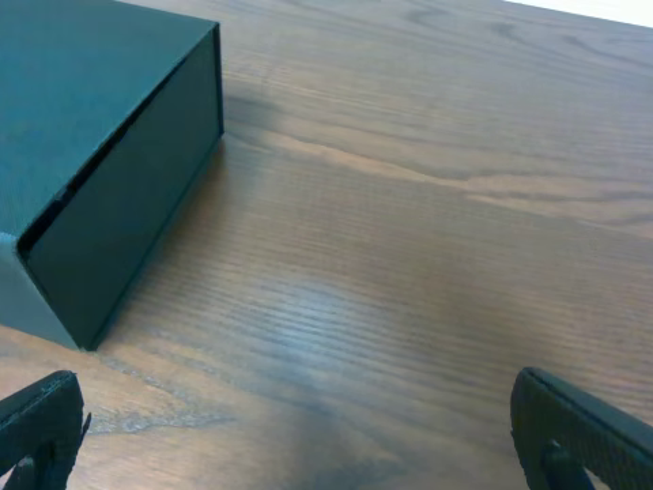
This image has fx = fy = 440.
How far is the box at pixel column 110, row 204 laterally from where the fingertips are?
1: 80 millimetres right 2: 80 millimetres left
Answer: 2
Going 50 millimetres along the direction the fingers point: short of the box at pixel column 110, row 204 still?
1: Yes 2: No
Answer: 1
How far is the box at pixel column 110, row 204 from the tool's pointing line, up or down, in the wrist camera image?
Answer: 6 millimetres up
